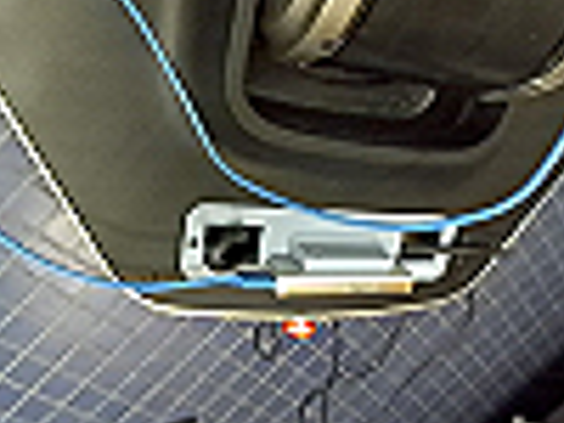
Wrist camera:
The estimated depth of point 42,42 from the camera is 25.9 cm.
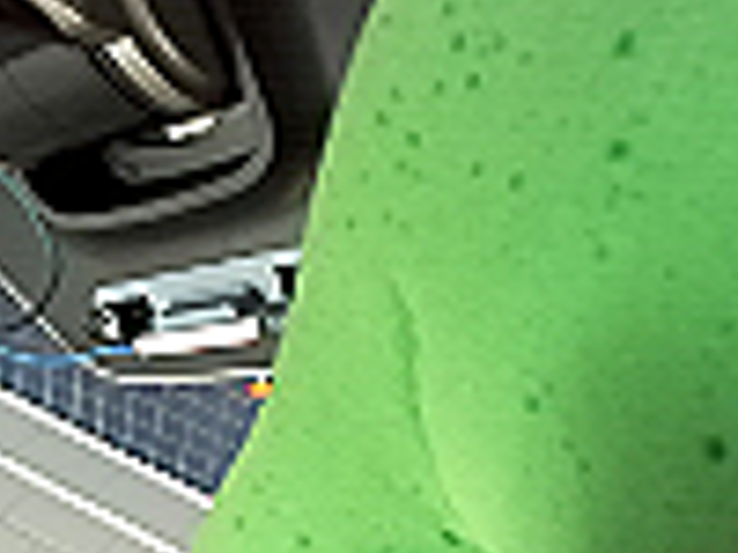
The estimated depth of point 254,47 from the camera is 40.0 cm.
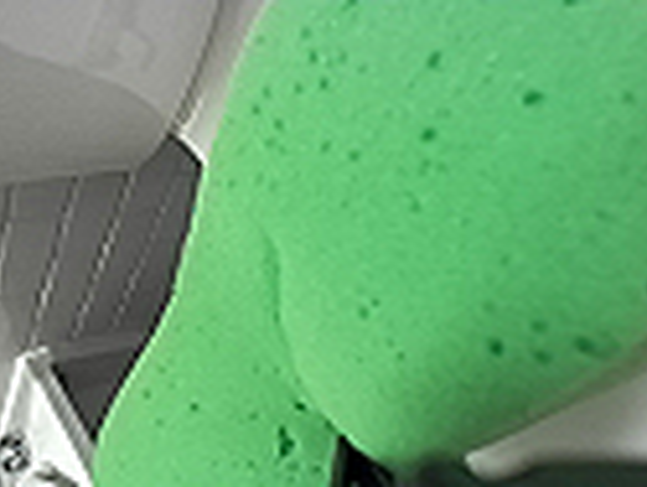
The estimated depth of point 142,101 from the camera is 37.6 cm.
